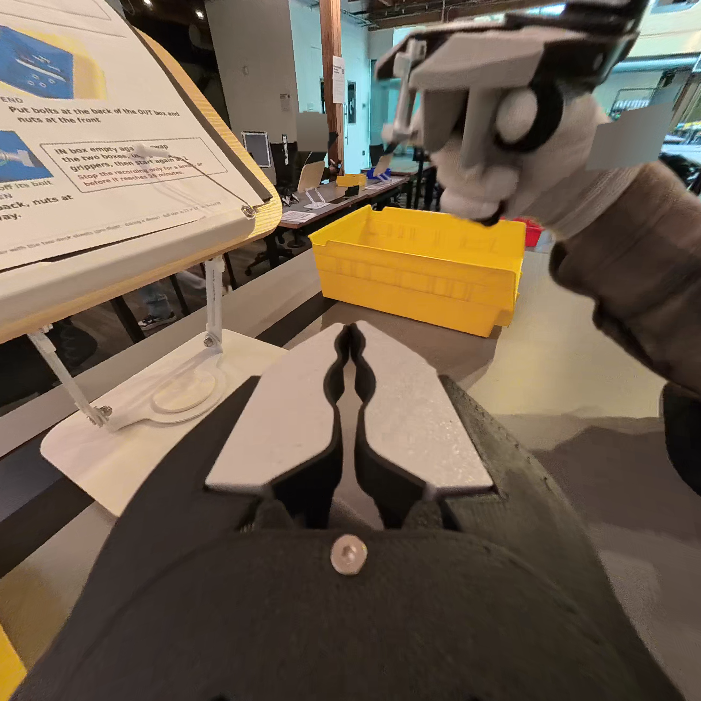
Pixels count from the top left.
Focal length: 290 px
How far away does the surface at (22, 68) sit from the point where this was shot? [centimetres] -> 21
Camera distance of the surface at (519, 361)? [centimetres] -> 37
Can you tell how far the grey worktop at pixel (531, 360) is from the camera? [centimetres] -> 37
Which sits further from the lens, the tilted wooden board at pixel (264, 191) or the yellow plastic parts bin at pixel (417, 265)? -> yellow plastic parts bin
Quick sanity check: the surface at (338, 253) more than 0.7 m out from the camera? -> Nope
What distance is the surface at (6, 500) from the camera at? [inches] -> 10
